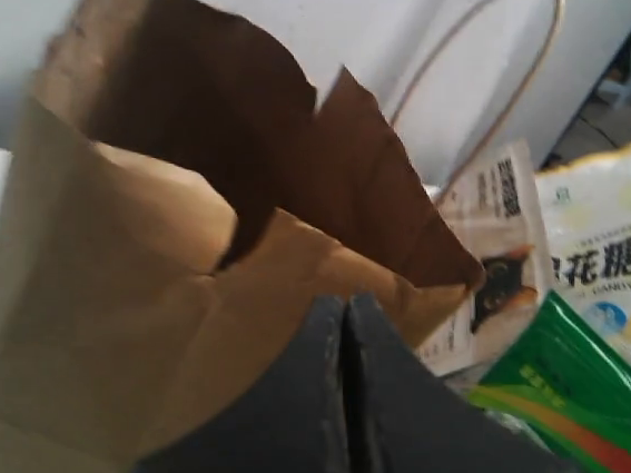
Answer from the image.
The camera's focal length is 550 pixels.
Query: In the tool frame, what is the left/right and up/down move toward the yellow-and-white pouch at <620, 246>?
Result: Right by 201 millimetres, then down by 93 millimetres.
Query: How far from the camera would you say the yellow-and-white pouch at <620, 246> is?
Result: About 400 millimetres.
